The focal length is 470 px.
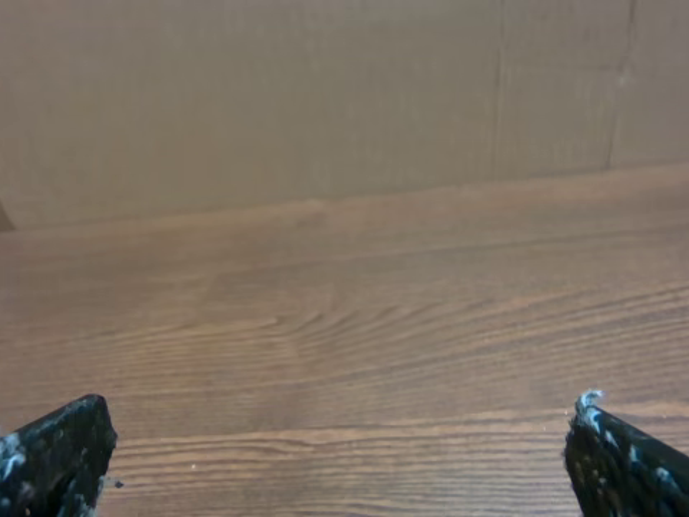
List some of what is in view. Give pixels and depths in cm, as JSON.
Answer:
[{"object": "plain brown wall", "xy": [315, 99], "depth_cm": 56.4}]

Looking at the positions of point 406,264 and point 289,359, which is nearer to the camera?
point 289,359

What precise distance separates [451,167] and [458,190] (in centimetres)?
3.2

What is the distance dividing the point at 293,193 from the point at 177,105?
178 millimetres

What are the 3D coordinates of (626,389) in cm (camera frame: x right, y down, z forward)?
(18.1, 8.4, 29.6)

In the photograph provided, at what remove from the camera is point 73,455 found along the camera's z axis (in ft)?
0.271

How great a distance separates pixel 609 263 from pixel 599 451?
0.386m

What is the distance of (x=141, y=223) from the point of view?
0.627 m

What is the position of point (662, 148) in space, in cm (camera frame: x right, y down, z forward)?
(40.5, -14.0, 58.8)

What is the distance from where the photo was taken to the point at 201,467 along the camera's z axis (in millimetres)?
286

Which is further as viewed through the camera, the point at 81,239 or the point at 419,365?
the point at 81,239

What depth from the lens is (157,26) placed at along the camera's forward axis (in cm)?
52.8

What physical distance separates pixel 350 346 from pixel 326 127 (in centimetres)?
31.8

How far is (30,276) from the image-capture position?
53.4 centimetres

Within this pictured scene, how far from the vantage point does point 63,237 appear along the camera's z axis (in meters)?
0.617

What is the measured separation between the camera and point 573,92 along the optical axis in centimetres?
55.6

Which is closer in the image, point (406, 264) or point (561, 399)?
point (561, 399)

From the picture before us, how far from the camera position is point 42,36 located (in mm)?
536
